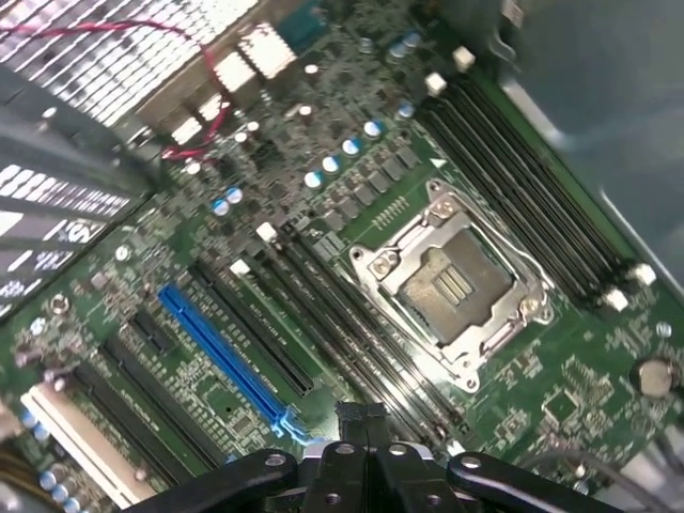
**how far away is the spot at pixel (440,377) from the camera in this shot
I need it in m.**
0.230m

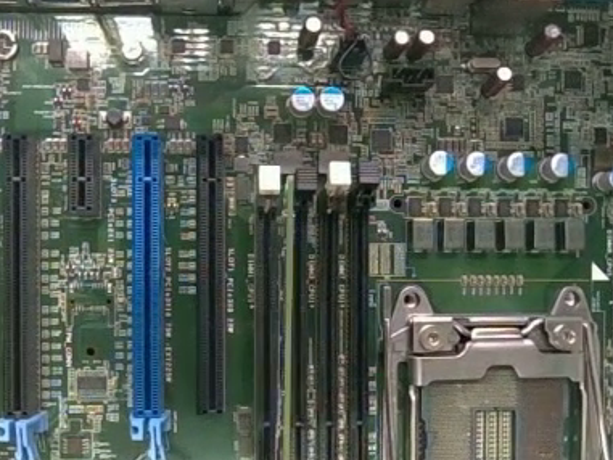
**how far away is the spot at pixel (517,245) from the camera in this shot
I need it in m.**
0.217m

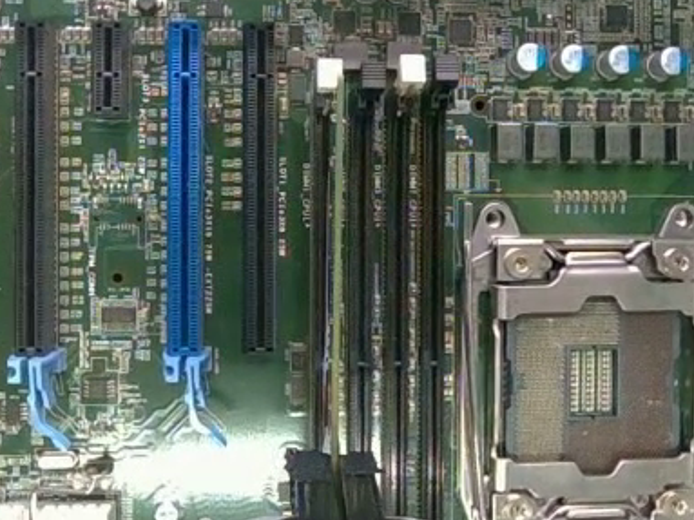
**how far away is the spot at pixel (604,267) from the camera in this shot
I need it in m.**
0.207m

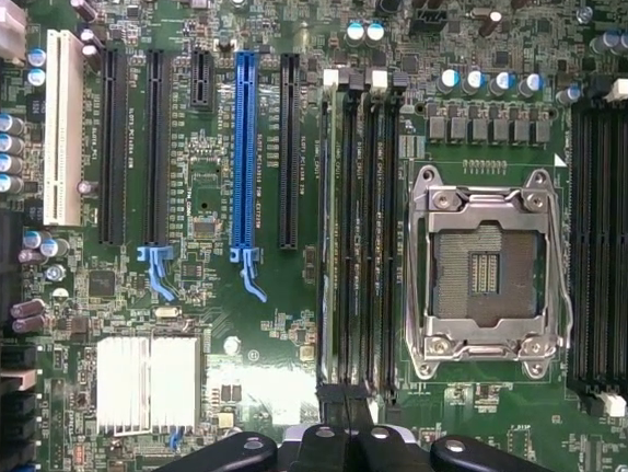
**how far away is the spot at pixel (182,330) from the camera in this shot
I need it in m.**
0.205m

